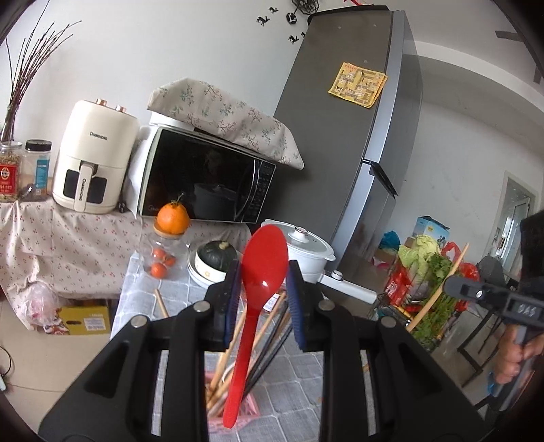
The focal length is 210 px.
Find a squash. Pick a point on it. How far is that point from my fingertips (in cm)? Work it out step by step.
Where the fingertips would meet: at (262, 268), depth ≈ 13.1 cm
Squash: at (218, 255), depth ≈ 51.8 cm
Ahead = object depth − fingertip depth = 51.8 − 13.1 = 38.7 cm
Right of the fingertips ≈ -11.4 cm
Down from the fingertips ≈ 7.0 cm
Total distance = √(ahead² + right² + down²) = √(38.7² + (-11.4)² + 7.0²) = 40.9 cm
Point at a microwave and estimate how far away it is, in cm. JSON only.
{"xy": [220, 180], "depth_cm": 63.0}
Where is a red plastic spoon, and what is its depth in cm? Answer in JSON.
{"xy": [265, 261], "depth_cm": 12.7}
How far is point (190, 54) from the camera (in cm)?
63.4
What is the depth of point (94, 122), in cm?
35.3
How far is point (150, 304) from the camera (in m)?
0.37
